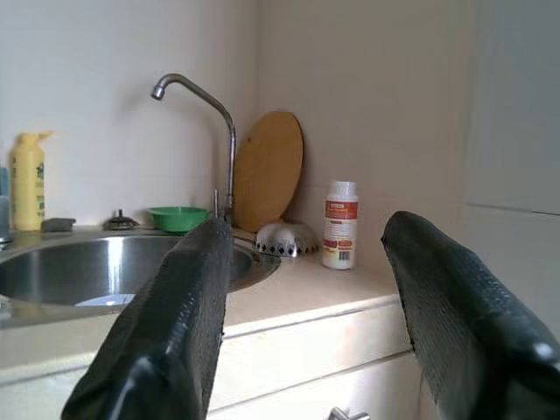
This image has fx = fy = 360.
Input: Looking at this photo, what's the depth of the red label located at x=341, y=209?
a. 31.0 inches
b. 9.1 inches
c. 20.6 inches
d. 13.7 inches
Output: c.
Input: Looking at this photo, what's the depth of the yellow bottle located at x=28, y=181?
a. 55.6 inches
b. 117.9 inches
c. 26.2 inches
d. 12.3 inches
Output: c.
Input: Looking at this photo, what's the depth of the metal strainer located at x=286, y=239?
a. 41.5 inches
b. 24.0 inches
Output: b.
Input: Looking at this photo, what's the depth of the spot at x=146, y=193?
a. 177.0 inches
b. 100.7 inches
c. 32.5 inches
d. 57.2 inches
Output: c.
